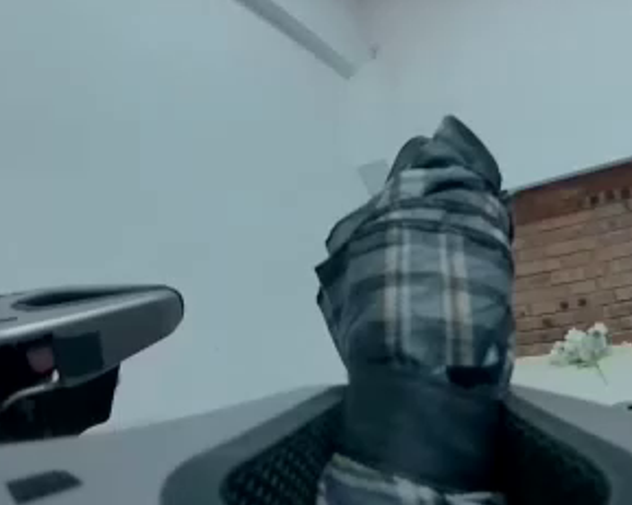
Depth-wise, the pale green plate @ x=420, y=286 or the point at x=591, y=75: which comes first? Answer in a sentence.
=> I can't answer that: there isn't a pale green plate in the photo.
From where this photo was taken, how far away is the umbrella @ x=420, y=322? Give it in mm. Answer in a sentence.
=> In this image, the depth of the umbrella @ x=420, y=322 is roughly 88 millimetres.
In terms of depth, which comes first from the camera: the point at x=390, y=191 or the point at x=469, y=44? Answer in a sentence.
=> Looking at the point at x=390, y=191 and the point at x=469, y=44, what sits nearer the lens is the point at x=390, y=191.
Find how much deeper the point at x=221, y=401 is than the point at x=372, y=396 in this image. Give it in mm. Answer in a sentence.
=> The difference in camera distance, the point at x=221, y=401 minus the point at x=372, y=396, is 683 millimetres.
